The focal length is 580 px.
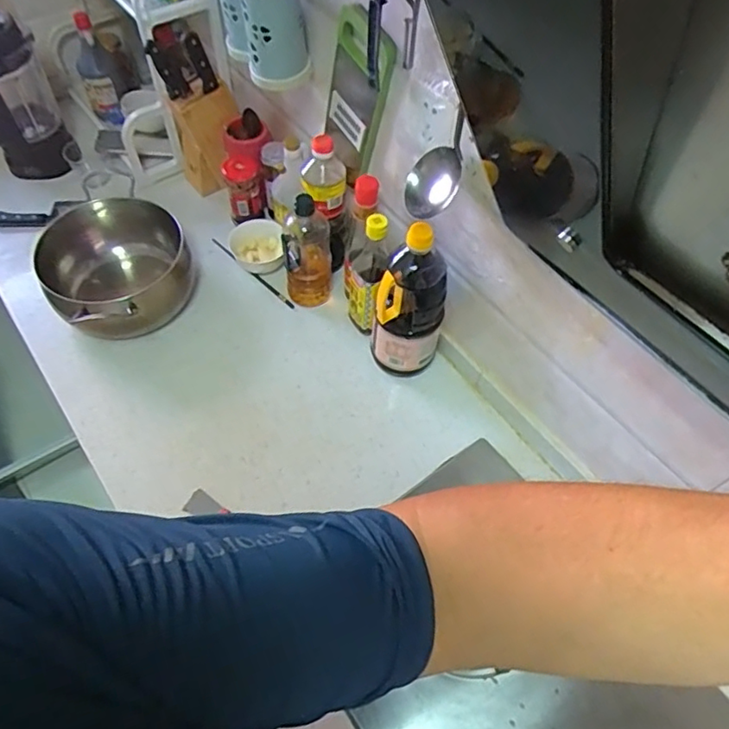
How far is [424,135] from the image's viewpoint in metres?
0.77

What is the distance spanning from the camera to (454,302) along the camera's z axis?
1010mm

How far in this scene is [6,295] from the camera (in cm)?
105.5

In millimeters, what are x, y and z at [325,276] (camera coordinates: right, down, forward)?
(-70, -157, 1037)

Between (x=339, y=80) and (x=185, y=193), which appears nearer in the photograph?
(x=339, y=80)

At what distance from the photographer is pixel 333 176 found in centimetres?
98.8

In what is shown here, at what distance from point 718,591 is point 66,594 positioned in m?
0.23

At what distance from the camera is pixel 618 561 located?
240mm

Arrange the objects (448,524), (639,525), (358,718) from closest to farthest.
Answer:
1. (639,525)
2. (448,524)
3. (358,718)

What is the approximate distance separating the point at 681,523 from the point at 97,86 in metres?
1.43

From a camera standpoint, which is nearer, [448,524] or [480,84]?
[448,524]

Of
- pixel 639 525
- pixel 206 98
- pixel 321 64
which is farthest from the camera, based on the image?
pixel 206 98

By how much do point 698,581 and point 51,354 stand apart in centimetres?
104.5

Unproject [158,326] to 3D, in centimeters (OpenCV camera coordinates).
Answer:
(-36.5, -6.7, 102.6)

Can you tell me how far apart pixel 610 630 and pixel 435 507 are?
0.09 m

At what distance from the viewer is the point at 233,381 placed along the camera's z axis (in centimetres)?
97.9

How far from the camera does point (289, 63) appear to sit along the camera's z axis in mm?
913

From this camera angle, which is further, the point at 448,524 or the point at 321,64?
the point at 321,64

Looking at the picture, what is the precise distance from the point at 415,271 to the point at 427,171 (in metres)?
0.13

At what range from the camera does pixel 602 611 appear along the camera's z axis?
244 millimetres

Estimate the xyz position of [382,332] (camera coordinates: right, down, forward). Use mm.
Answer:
(28, -51, 916)

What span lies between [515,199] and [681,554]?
0.68 m

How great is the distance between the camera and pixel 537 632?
0.26 metres
